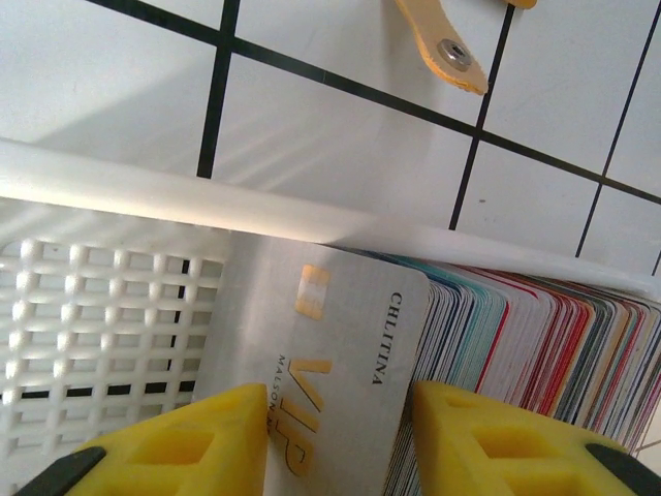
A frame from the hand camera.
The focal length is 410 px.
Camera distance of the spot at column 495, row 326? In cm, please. 9.6
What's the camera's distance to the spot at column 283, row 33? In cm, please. 11.2
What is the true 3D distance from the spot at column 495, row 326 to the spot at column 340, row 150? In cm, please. 7.0
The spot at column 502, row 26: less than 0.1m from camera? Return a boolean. false
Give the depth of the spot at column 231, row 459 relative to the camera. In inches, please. 2.5
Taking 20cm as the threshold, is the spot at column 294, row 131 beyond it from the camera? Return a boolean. false
